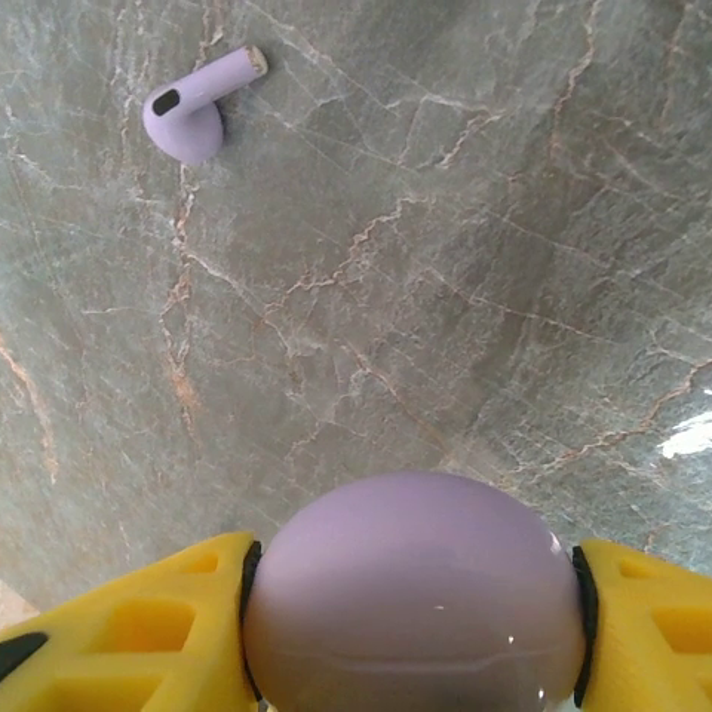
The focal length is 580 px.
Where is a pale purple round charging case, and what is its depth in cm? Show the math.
Location: (414, 592)
Edge pixels: (251, 591), (577, 591)
Size in the image = 577 - 251 = 326 px
True size ≈ 4.2 cm
Distance from the camera = focal length · true size / size in the image = 580 · 4.2 / 326 = 7.5 cm
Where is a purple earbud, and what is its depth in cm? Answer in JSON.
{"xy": [180, 111], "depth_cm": 11.5}
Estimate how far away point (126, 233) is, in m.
0.166
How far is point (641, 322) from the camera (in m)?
0.111
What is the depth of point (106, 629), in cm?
6.7
